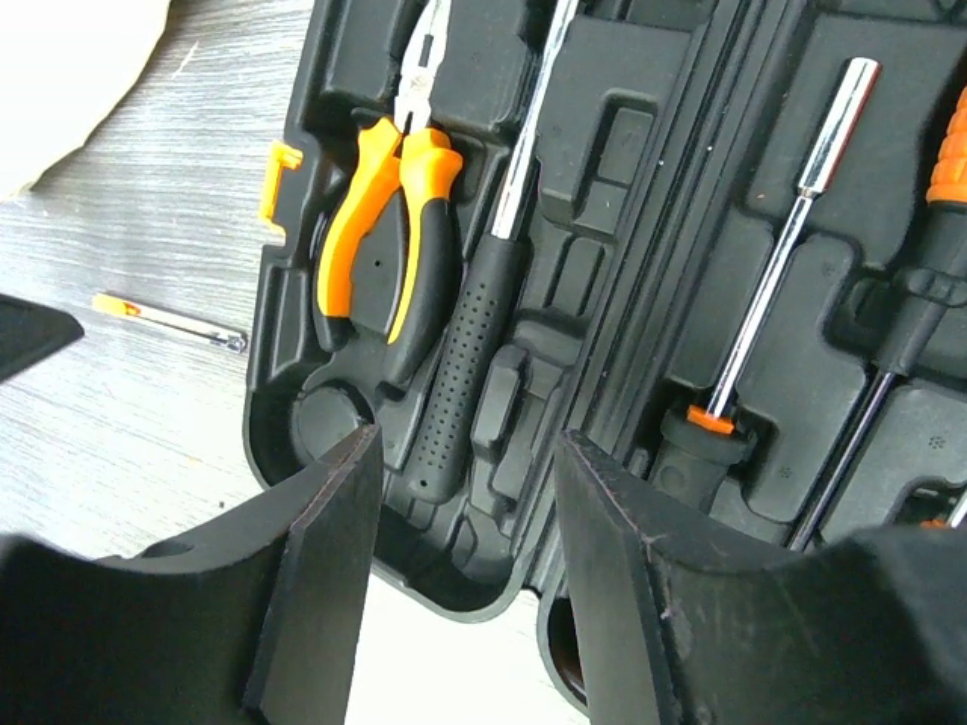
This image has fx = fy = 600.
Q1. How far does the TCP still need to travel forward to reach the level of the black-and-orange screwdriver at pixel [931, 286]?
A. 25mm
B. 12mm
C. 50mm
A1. A. 25mm

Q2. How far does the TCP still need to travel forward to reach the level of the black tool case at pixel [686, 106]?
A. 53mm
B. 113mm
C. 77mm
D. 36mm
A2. C. 77mm

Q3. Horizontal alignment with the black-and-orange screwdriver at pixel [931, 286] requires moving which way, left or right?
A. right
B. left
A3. A. right

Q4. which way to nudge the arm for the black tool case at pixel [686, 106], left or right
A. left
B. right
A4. B. right

